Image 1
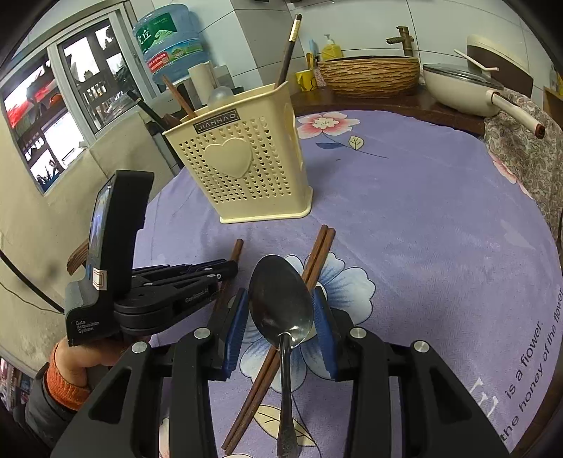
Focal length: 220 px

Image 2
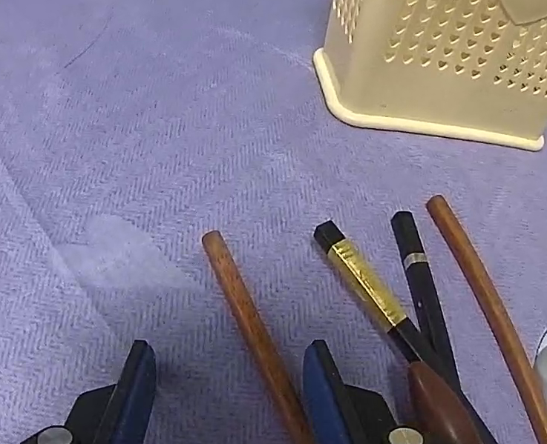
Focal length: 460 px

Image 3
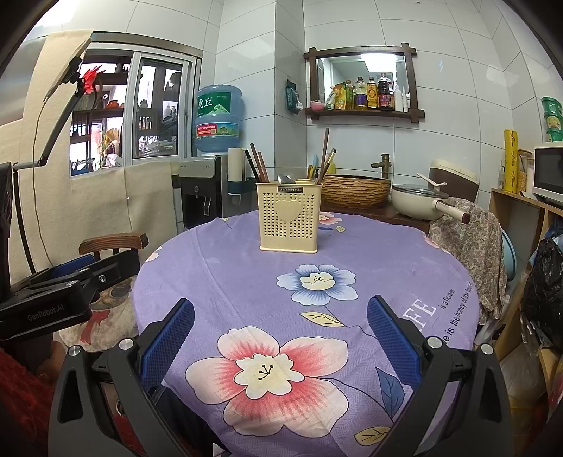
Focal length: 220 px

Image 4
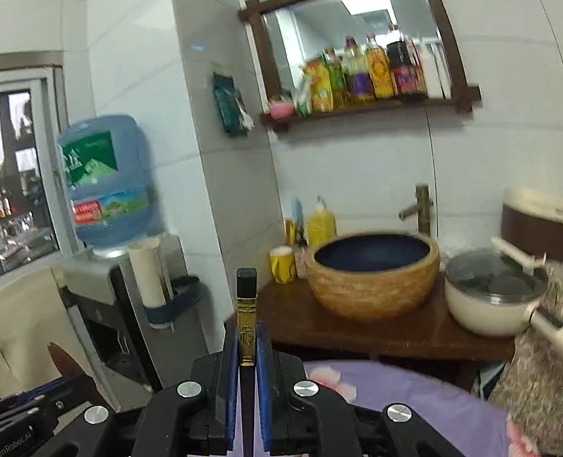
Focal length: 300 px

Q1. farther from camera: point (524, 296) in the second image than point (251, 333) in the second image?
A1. yep

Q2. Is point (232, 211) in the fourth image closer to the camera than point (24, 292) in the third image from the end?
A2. nope

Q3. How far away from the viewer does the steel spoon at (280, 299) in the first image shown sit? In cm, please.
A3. 11.0cm

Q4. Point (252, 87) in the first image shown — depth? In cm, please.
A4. 75.9cm

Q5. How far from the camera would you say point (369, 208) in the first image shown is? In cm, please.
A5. 24.3cm

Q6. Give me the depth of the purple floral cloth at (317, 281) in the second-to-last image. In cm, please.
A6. 37.0cm

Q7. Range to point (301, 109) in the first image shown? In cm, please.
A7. 66.9cm

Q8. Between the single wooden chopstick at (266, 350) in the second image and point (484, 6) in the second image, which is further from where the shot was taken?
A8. point (484, 6) in the second image

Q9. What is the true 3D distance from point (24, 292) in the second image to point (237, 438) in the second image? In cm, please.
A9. 8.1cm

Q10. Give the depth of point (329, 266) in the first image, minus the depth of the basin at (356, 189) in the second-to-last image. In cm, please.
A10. -71.2cm

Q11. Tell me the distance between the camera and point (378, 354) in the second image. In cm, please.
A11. 13.9cm

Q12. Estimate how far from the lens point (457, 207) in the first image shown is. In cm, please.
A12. 19.2cm

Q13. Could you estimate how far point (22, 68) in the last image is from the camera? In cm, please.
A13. 66.6cm

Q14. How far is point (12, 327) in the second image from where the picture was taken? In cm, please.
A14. 12.2cm

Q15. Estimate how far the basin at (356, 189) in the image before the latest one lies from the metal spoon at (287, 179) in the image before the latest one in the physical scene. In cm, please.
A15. 56.7cm

